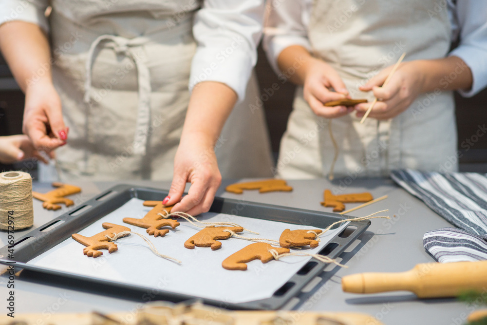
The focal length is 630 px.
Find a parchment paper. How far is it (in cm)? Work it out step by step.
Pixel: (194, 261)
Endpoints: (33, 259), (320, 249)
Apparent size = sqrt((320 - 33)^2 + (259 - 249)^2) = 287 px
True size: about 37.2 cm
Distance from the camera = focal length * true size / apparent size = 630 * 37.2 / 287 = 81.7 cm
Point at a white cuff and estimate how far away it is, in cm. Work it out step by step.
Pixel: (223, 66)
Endpoints: (191, 68), (253, 66)
Apparent size = sqrt((253 - 191)^2 + (68 - 66)^2) = 62 px
True size: about 10.6 cm
Distance from the camera = focal length * true size / apparent size = 630 * 10.6 / 62 = 107.7 cm
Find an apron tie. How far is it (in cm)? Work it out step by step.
Pixel: (141, 80)
Endpoints: (111, 35), (145, 153)
Apparent size = sqrt((145 - 111)^2 + (153 - 35)^2) = 123 px
True size: about 22.3 cm
Distance from the camera = focal length * true size / apparent size = 630 * 22.3 / 123 = 114.2 cm
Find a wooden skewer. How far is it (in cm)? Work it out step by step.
Pixel: (383, 85)
Endpoints: (360, 123), (404, 52)
Apparent size = sqrt((404 - 360)^2 + (123 - 52)^2) = 84 px
True size: about 13.6 cm
Distance from the camera = focal length * true size / apparent size = 630 * 13.6 / 84 = 102.0 cm
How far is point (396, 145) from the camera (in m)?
1.109
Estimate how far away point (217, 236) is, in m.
0.861
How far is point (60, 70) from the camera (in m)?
1.184
